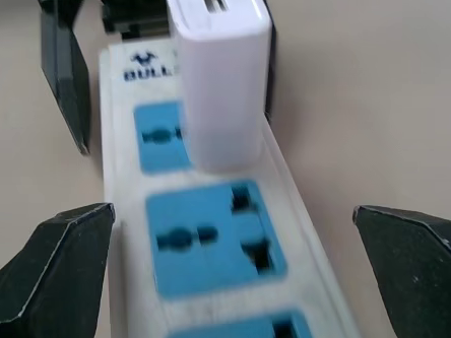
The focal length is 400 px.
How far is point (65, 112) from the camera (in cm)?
16.1
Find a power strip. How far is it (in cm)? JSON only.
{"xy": [226, 296], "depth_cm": 10.0}
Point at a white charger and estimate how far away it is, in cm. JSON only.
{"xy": [219, 17], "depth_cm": 10.5}
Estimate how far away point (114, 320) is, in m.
0.10
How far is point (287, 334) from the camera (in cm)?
9.9
